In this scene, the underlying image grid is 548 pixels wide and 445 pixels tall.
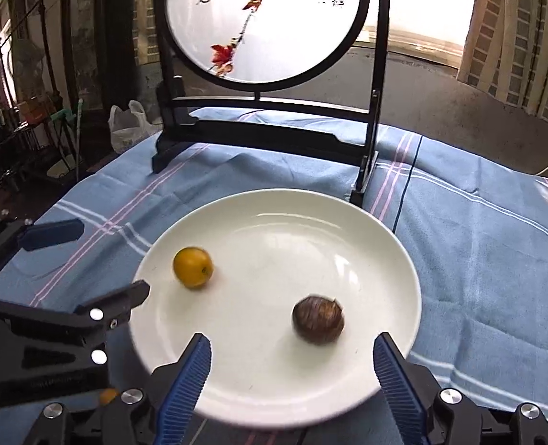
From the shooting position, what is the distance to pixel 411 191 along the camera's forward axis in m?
0.393

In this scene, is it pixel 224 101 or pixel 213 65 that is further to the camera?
pixel 224 101

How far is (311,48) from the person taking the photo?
33.5 centimetres

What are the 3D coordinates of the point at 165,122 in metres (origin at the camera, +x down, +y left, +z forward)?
(-0.180, 0.190, 0.473)

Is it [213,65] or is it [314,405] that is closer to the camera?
[314,405]

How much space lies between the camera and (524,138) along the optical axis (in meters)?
0.709

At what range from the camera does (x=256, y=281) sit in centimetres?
27.6

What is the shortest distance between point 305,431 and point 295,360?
0.058 meters

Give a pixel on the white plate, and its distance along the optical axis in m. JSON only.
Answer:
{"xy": [378, 243], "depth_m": 0.281}

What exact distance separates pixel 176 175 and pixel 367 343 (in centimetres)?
37.2

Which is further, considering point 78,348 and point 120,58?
point 120,58

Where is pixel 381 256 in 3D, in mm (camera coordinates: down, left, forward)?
(32, -104, 272)

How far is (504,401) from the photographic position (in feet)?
0.518

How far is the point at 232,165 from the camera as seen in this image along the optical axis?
0.449m

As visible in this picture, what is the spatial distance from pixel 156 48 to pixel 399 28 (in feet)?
2.949

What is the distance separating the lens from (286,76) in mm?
372

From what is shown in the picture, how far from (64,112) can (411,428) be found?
2.074 metres

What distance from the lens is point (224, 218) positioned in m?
0.329
